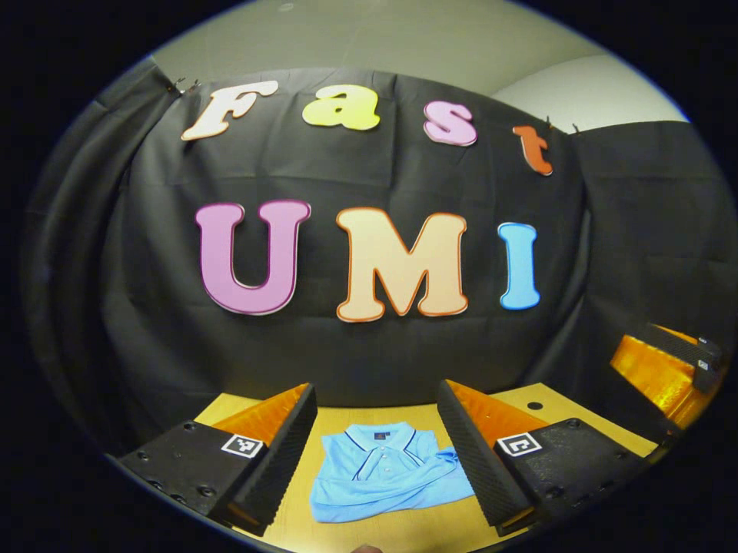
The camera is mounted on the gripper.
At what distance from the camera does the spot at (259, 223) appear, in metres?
0.536
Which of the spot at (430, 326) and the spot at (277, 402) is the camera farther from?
spot at (430, 326)
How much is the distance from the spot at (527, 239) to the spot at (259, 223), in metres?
0.723
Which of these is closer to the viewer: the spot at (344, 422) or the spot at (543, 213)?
spot at (344, 422)
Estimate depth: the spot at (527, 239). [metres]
0.597
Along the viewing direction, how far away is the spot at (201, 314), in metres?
0.533
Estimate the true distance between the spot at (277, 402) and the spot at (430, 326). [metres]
0.535
